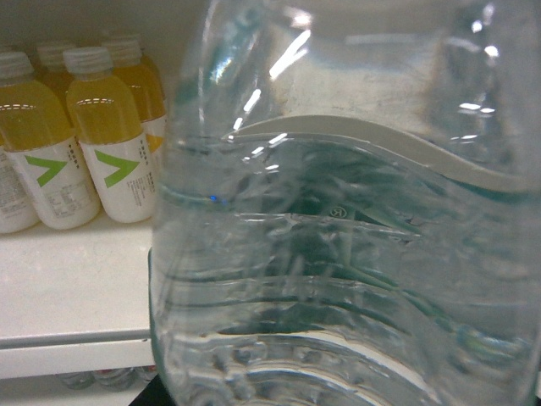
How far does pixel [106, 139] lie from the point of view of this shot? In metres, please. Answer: 0.337 metres
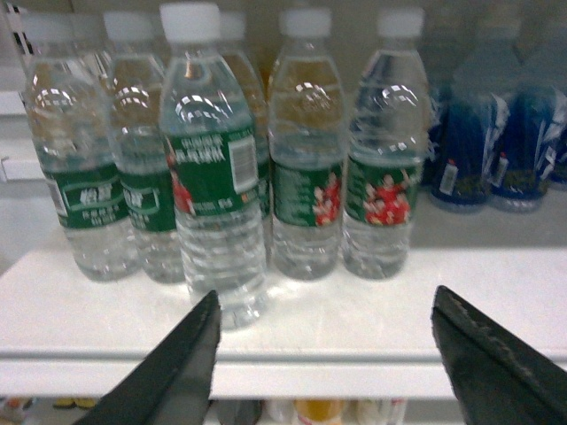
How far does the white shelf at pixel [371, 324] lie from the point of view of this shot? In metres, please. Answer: 0.291 metres
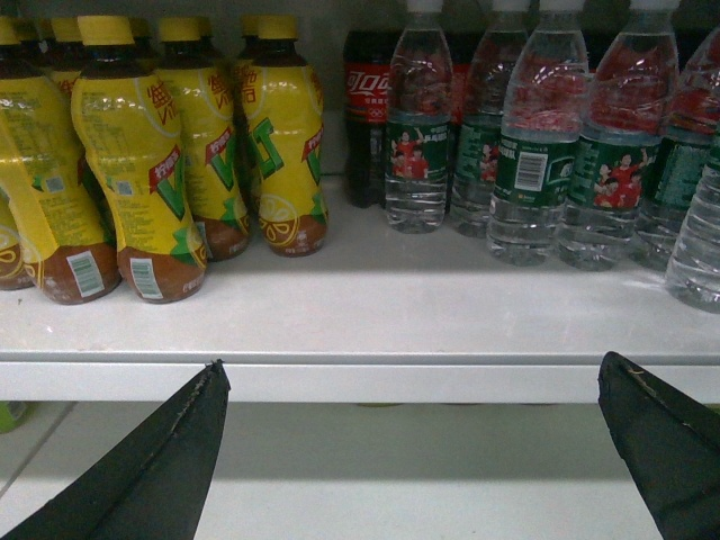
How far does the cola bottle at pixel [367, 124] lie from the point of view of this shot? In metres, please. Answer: 0.481 metres
